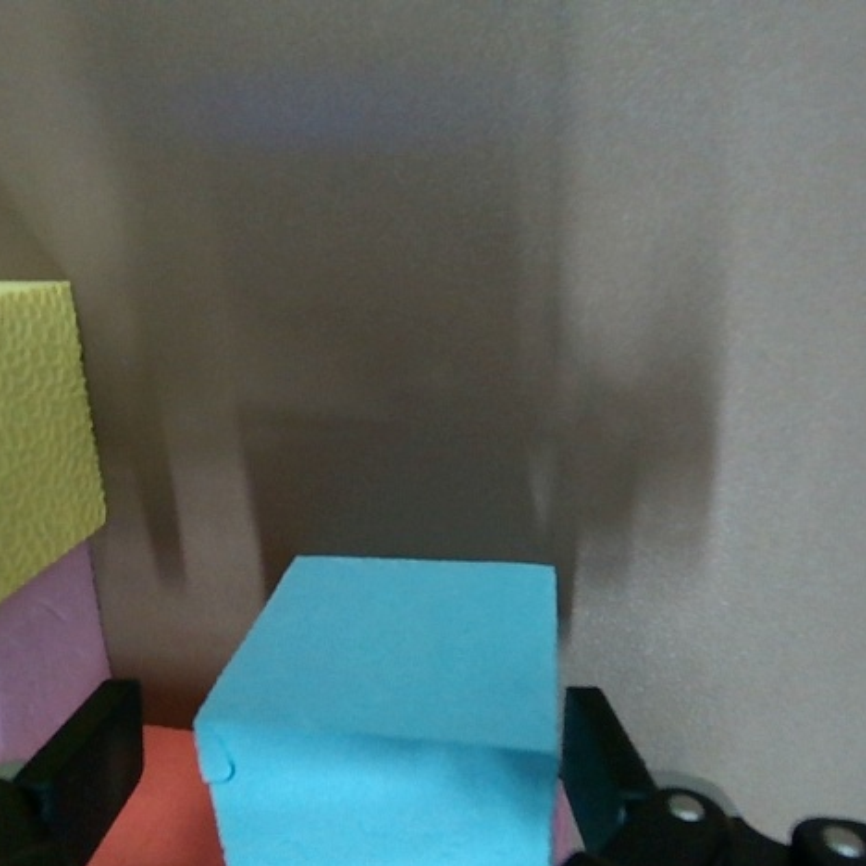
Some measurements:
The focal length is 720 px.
The TCP must translate sideways to align with the light blue block at pixel (376, 726), by 0.007 metres to the right.
The gripper's vertical error to the orange block at pixel (161, 842), expressed in its own frame, is 0.028 metres down.
The horizontal offset in the image from the tool tip to the orange block at pixel (161, 842) is 0.044 metres to the left.
